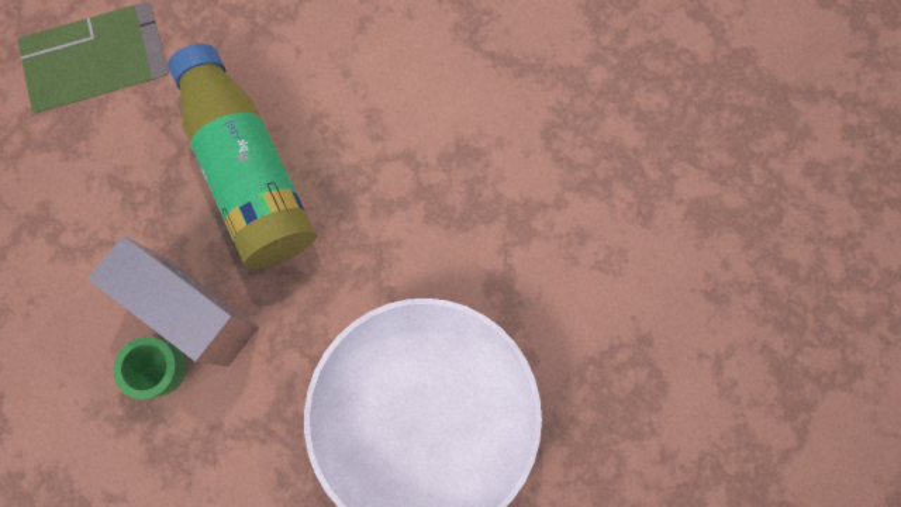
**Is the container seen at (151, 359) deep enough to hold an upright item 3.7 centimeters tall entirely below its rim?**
No.

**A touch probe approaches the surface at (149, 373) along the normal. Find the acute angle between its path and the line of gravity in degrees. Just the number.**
1

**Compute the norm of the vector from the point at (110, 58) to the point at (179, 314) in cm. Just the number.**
19.2

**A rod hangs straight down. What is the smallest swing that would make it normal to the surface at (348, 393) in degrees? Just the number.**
38

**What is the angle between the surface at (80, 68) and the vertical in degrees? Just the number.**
90

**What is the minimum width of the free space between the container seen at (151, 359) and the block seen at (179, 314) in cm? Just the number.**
0.7

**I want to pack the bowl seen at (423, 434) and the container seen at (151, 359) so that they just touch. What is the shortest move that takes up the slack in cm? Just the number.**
7.6

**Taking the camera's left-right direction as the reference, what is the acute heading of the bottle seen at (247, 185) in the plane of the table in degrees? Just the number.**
63

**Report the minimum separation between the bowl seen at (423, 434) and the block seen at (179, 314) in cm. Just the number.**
4.7

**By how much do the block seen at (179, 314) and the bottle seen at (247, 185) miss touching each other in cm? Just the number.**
2.3

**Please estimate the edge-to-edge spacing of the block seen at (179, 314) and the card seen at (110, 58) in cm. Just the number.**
11.3

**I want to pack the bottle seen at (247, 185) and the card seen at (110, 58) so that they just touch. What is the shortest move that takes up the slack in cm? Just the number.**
1.9

